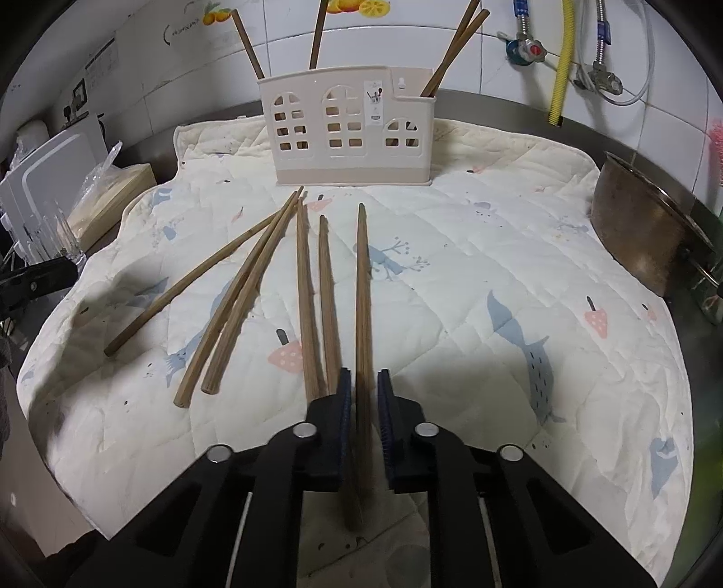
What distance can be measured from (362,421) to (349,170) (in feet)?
0.883

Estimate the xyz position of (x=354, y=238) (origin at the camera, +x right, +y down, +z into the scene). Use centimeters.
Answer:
(-0.5, -5.7, 22.5)

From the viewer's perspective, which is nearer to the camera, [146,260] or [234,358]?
[234,358]

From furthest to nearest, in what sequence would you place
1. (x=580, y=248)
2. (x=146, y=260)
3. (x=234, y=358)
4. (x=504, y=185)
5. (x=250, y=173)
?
(x=250, y=173) → (x=504, y=185) → (x=146, y=260) → (x=580, y=248) → (x=234, y=358)

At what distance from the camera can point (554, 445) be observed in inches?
4.04

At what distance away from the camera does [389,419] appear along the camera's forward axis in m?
0.088

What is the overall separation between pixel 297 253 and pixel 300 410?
0.409 feet

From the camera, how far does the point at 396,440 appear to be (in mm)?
76

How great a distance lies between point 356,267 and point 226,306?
97 millimetres

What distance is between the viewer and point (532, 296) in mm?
171

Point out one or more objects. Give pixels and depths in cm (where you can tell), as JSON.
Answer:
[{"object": "steel pot", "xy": [642, 234]}, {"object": "cream utensil holder", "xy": [348, 130], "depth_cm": 25.4}, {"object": "quilted cloth", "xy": [496, 253], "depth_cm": 20.5}, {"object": "yellow hose", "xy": [563, 60]}]

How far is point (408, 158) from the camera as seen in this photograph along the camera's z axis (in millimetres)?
276

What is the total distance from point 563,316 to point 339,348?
0.153m

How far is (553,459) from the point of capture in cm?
9.8

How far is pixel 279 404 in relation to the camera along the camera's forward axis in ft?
0.430

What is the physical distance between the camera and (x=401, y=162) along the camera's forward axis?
0.279m

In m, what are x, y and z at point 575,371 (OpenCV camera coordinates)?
(0.130, 0.038, 0.128)

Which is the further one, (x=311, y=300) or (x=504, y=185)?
(x=504, y=185)
